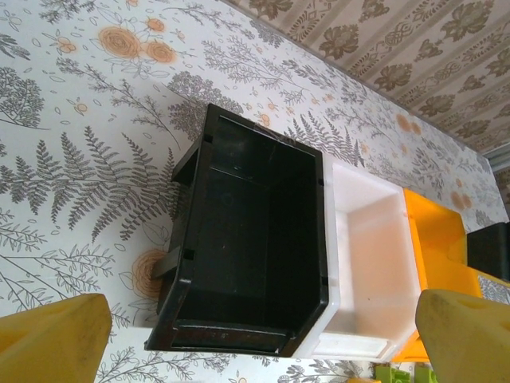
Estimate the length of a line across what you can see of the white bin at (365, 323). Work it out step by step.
Real span ≈ 18.2 cm
Edge pixels: (352, 359), (379, 178)
Apparent span = √((379 - 352)² + (359 - 178)²) = 183 px
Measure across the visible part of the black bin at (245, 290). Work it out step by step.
Real span ≈ 18.0 cm
Edge pixels: (232, 351), (267, 130)
Apparent span = √((267 - 232)² + (351 - 130)²) = 224 px
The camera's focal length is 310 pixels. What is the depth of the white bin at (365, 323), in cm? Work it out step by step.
Depth = focal length · real span / apparent span = 310 · 18.2 / 183 = 30.8 cm
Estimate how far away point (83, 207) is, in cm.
24.4
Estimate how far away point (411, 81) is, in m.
0.600
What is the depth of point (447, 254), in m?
0.398
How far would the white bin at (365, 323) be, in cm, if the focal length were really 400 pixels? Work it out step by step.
Depth = focal length · real span / apparent span = 400 · 18.2 / 183 = 39.8 cm
